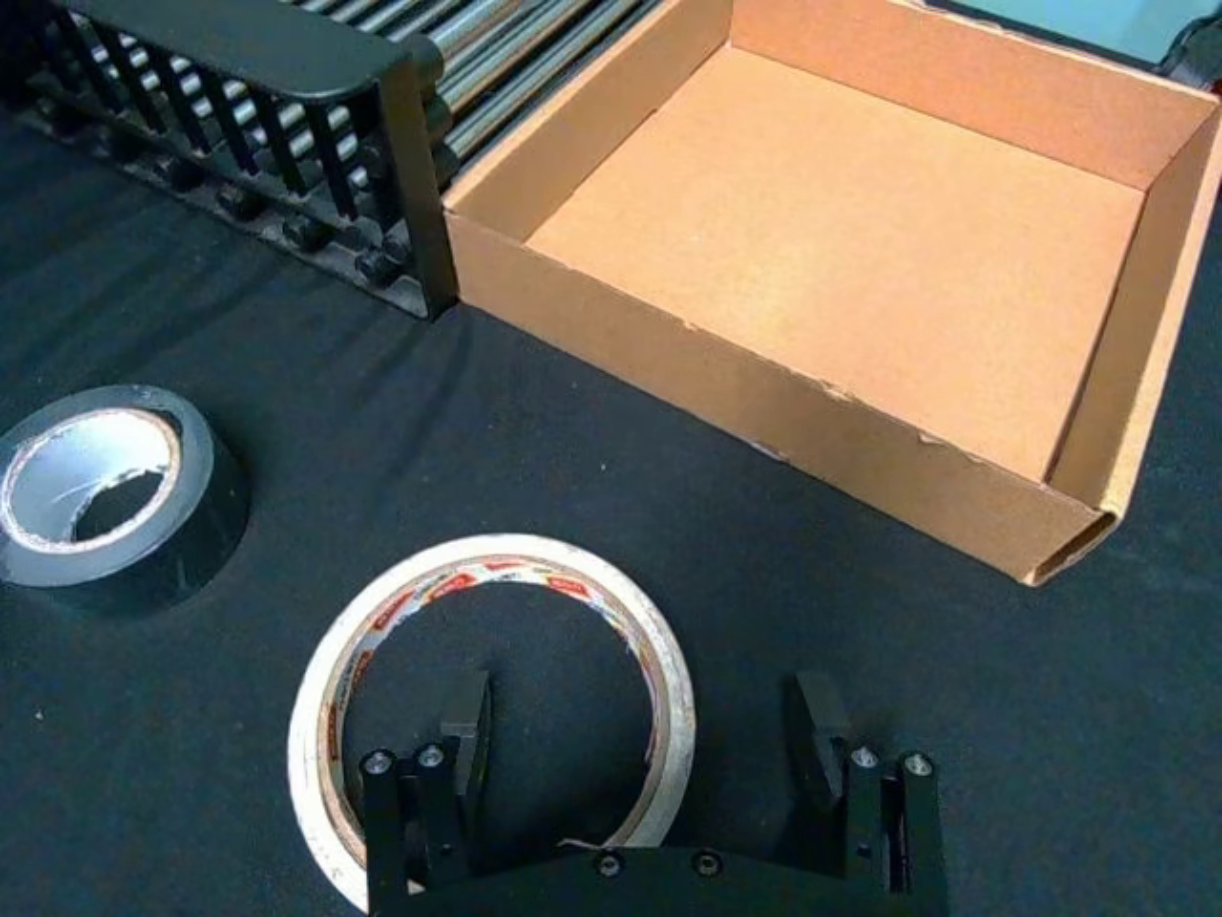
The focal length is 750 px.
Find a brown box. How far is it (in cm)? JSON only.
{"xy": [888, 237], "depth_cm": 27.8}
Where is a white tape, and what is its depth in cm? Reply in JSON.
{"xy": [440, 572], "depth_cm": 19.8}
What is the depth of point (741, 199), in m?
0.287
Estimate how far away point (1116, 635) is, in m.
0.198
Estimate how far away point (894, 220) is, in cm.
28.3
